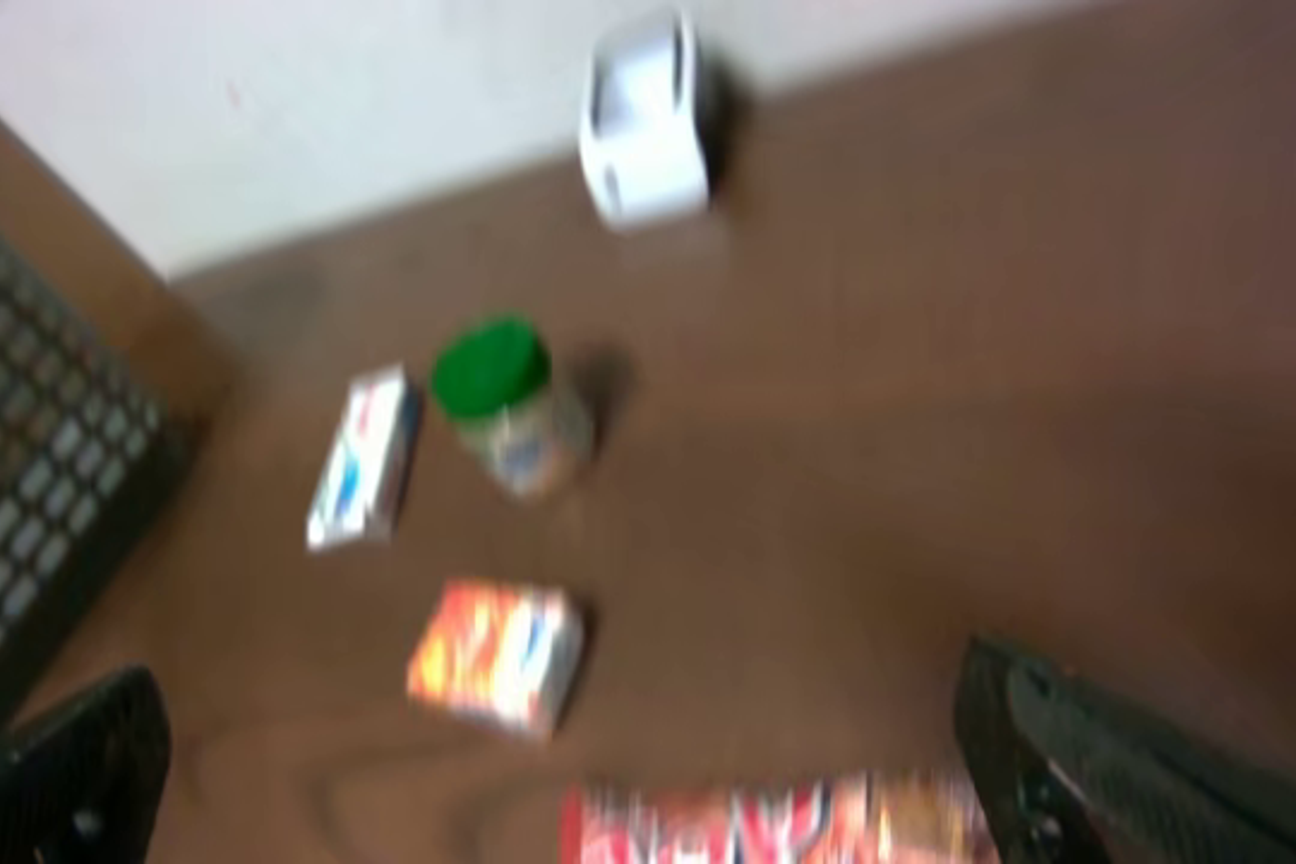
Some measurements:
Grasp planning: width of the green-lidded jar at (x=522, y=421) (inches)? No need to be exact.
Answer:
Around 2 in.
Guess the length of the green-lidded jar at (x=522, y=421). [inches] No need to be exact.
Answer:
Around 4 in.
